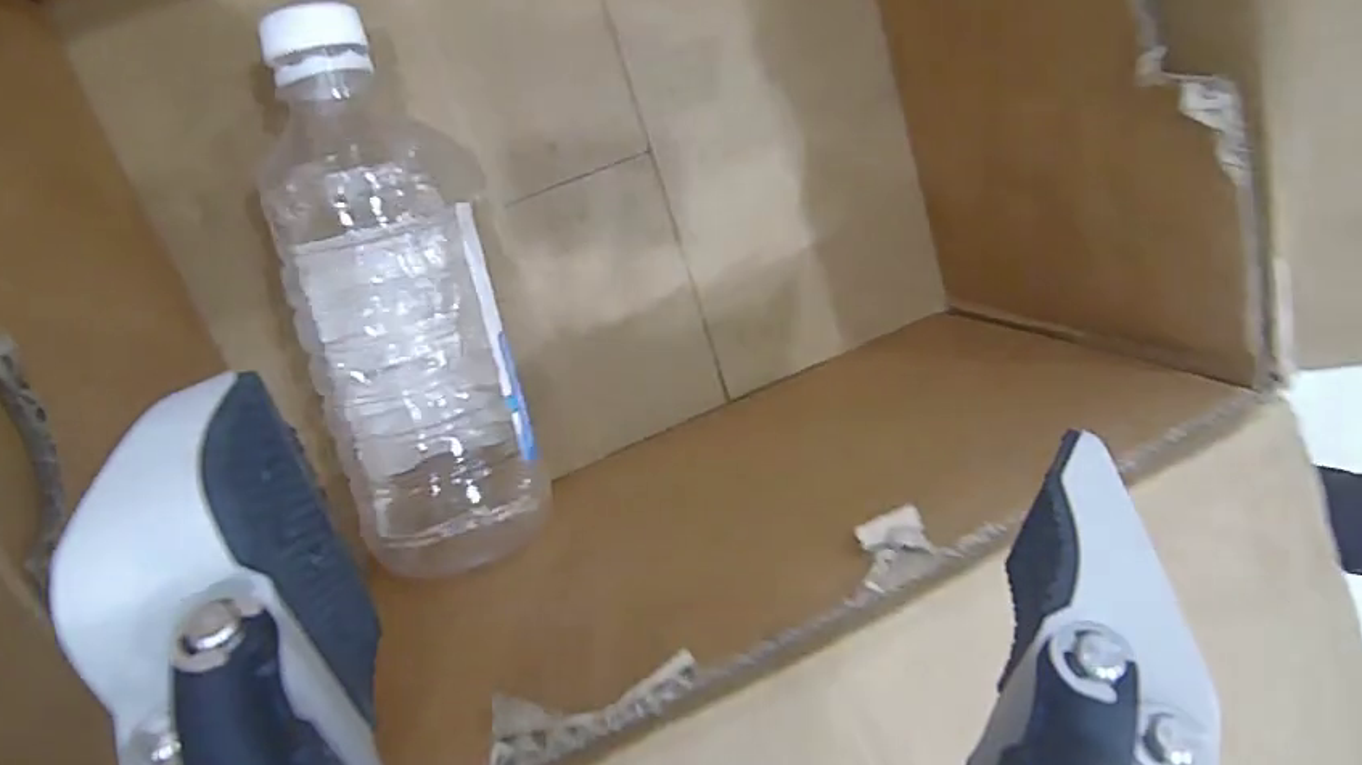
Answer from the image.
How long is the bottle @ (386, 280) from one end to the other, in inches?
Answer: 7.3 in
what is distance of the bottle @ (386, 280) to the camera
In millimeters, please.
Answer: 242 mm
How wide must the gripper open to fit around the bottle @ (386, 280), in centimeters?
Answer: 6.2 cm
